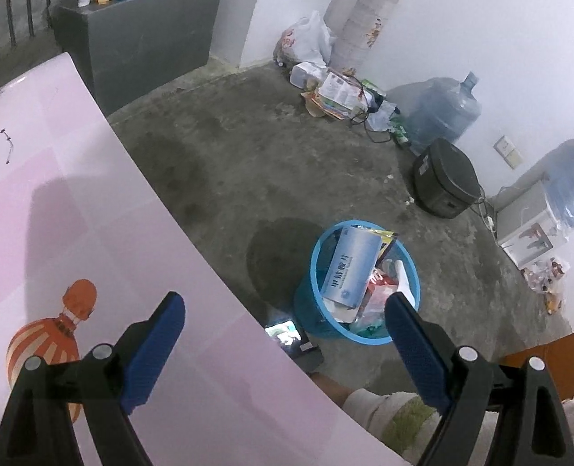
The black cooker at (447, 179) is how far from the grey counter at (139, 31) in m?
Looks like 1.127 m.
Is the black cooker at (447, 179) further away from the camera than the grey counter at (139, 31)?
Yes.
How far off is the spot at (493, 73) from whoever took this picture in m?
Somewhere near 0.822 m.
In this photo, does the spot at (168, 27) lie less than 0.3 m from the point the shot was taken from?
No.
Guess how far the spot at (351, 208) is from the lens. (Unit: m)
Around 0.858 m.
